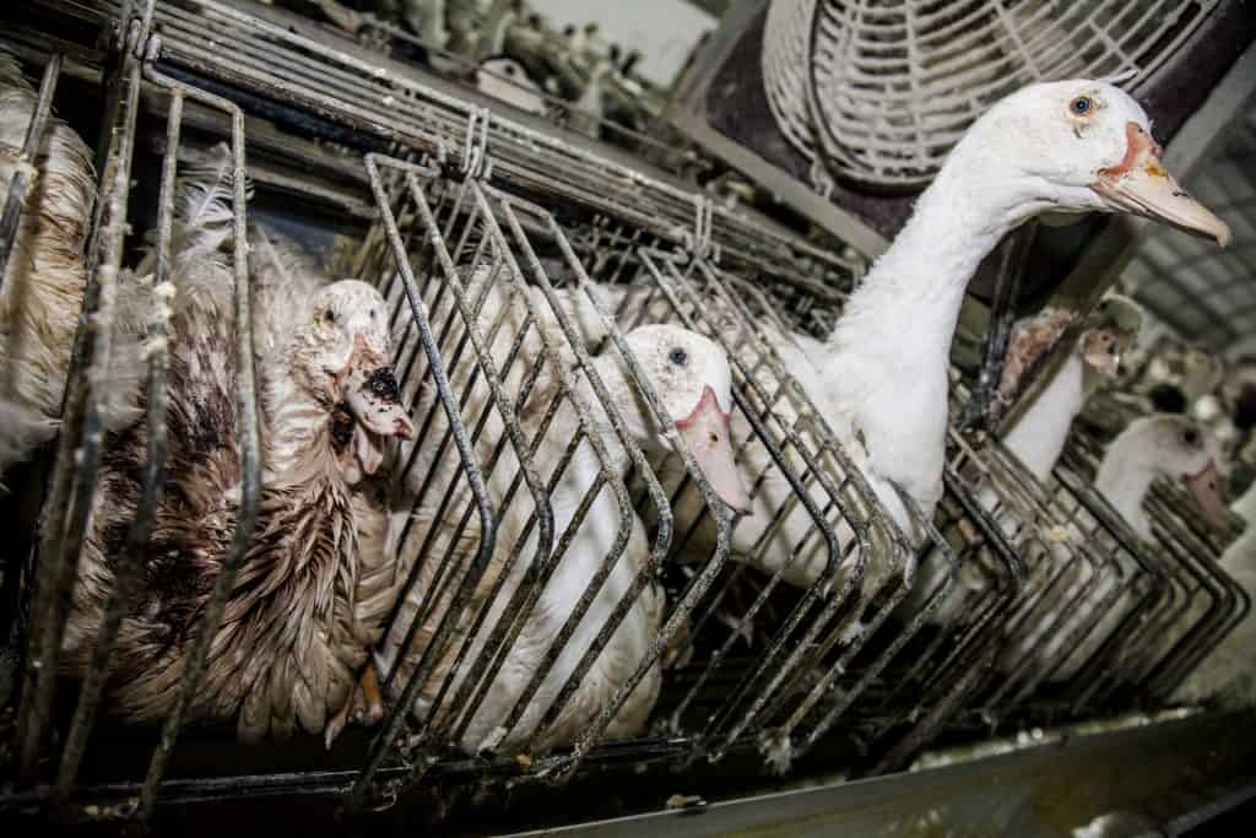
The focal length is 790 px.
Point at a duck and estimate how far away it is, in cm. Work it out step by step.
Position in the image: (927, 301)
Opposite edges: (751, 562), (1113, 85)
Size in the image = sqrt((1113 - 751)^2 + (562 - 85)^2) = 599 px
Real size: about 32.0 cm
Distance = focal length * real size / size in the image = 790 * 32.0 / 599 = 42.2 cm
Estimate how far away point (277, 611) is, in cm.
32.8
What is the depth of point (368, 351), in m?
0.35
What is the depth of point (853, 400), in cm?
43.5
